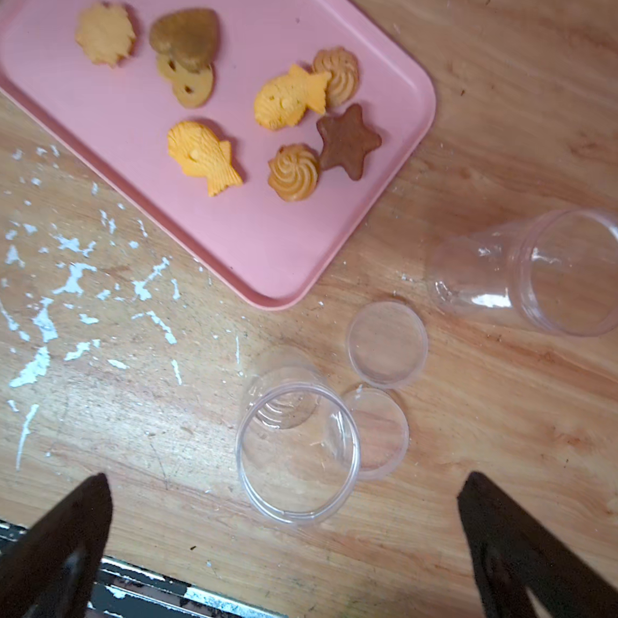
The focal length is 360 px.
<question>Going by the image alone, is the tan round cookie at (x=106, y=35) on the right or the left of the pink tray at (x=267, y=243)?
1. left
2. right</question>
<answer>1.</answer>
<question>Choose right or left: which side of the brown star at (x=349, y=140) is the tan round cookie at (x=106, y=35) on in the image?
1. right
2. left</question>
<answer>2.</answer>
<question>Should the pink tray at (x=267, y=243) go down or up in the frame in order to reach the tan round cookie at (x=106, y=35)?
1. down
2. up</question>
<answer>2.</answer>
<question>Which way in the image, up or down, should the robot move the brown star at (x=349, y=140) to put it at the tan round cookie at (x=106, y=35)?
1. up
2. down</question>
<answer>1.</answer>
